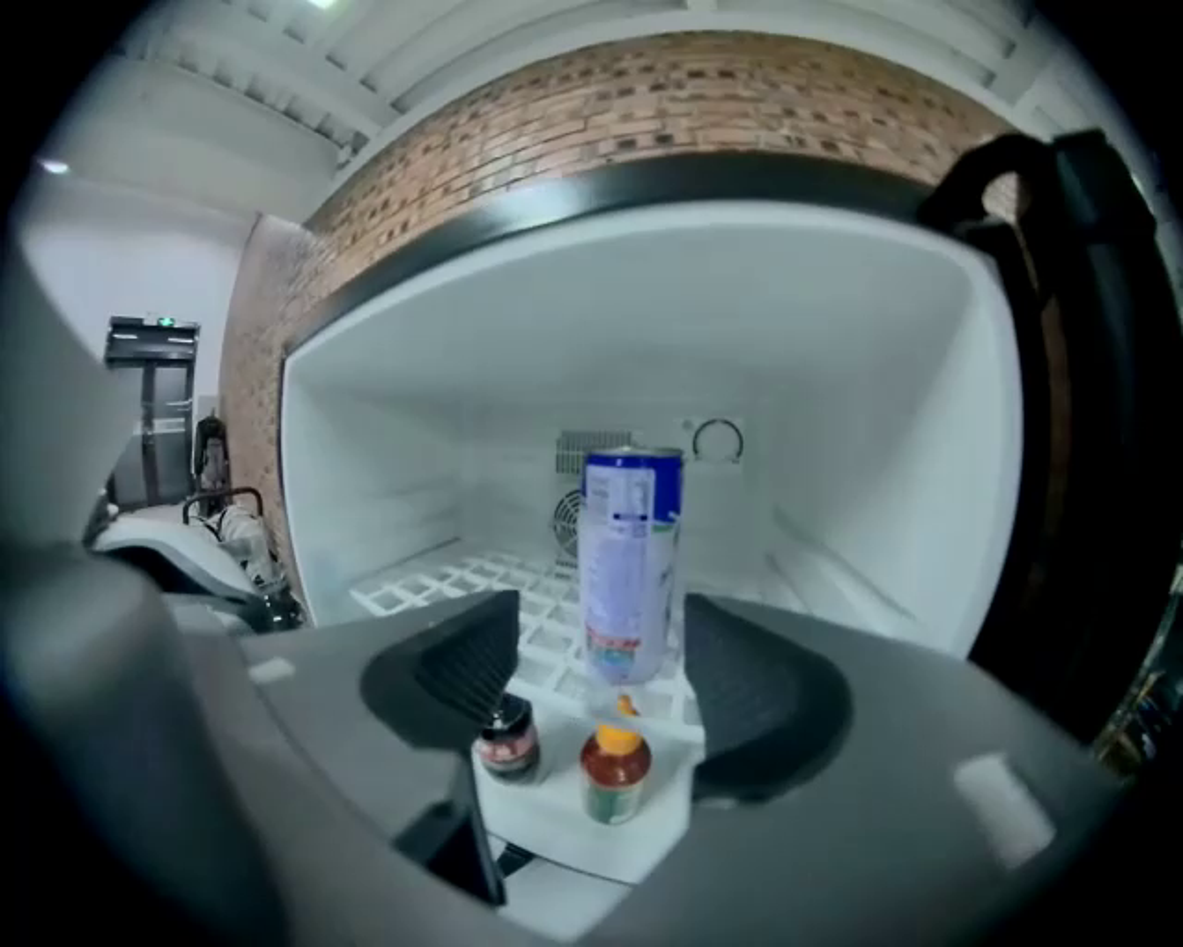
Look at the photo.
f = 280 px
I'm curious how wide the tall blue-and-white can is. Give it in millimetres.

48

